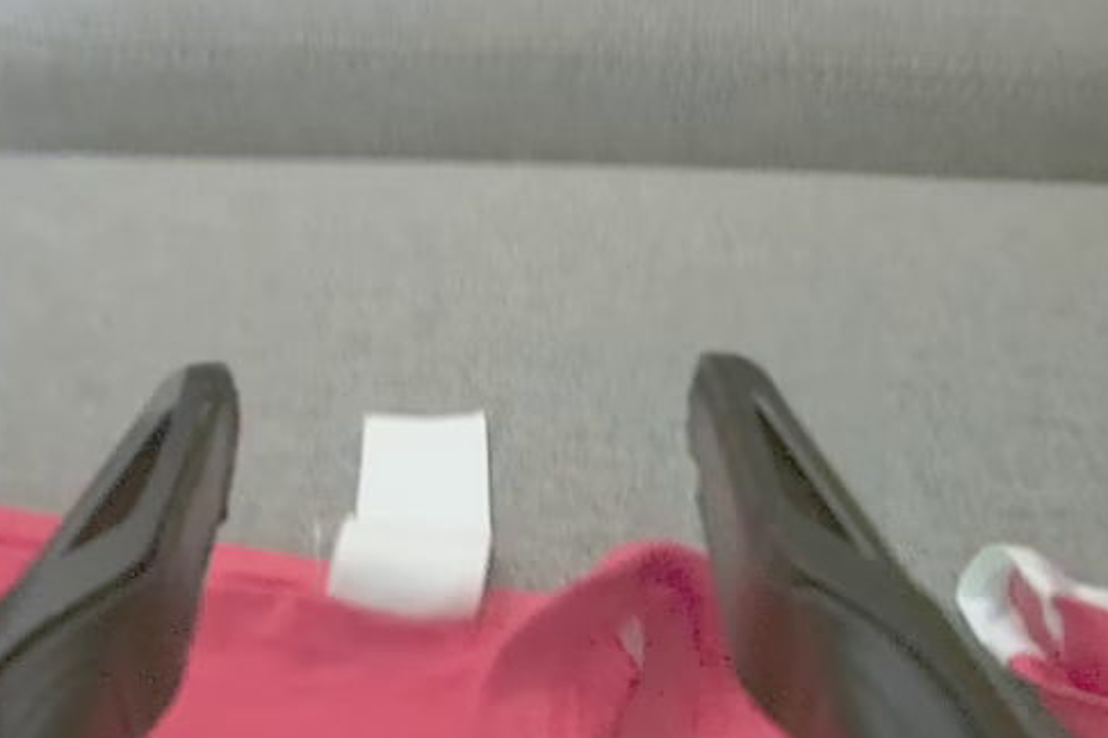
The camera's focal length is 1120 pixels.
breadth of the white tag near column 418, row 529 (millimetres) = 26
